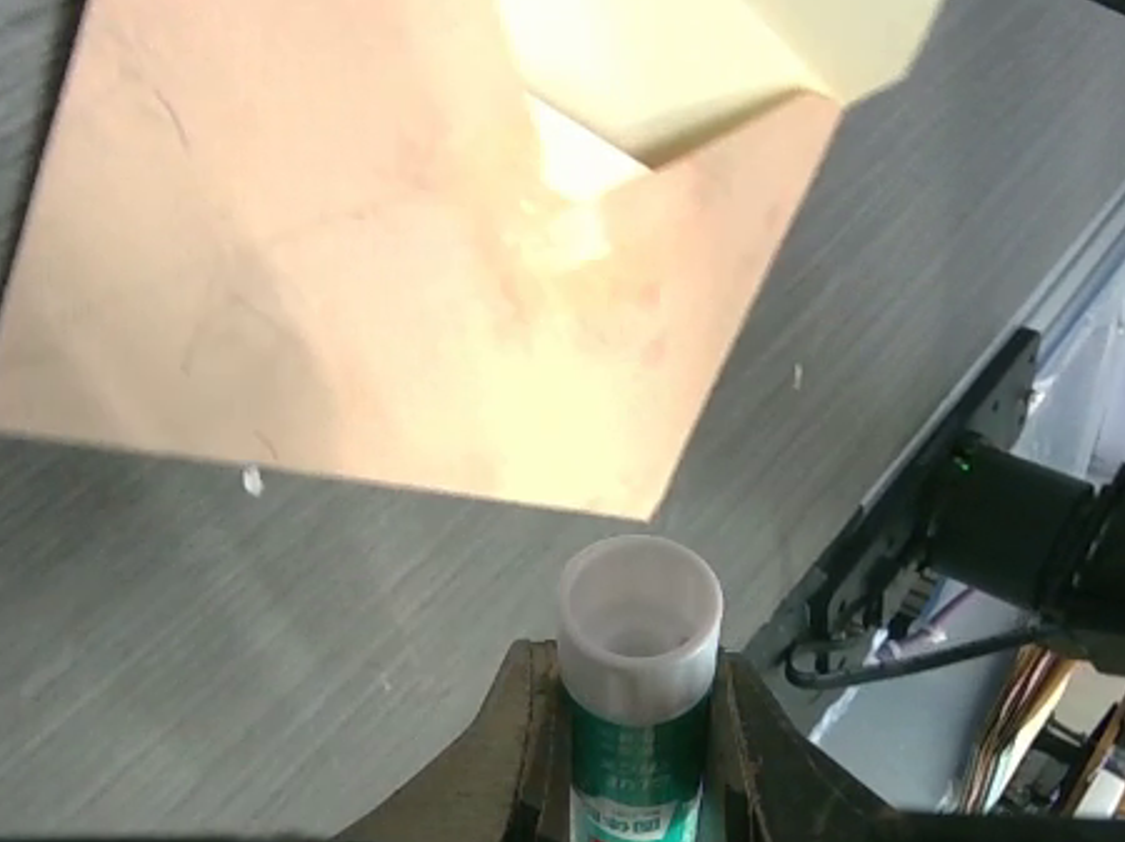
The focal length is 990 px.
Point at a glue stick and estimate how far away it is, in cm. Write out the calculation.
Position in the image: (641, 600)
Opposite edges: (573, 723), (708, 723)
Size in pixels = 708 - 573 = 135 px
Physical size ≈ 1.6 cm
Depth = focal length * physical size / size in pixels = 990 * 1.6 / 135 = 11.7 cm
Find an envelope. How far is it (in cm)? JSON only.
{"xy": [341, 241], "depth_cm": 15.3}
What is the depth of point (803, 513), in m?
0.351
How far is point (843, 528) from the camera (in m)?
0.390
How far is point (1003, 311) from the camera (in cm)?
44.7
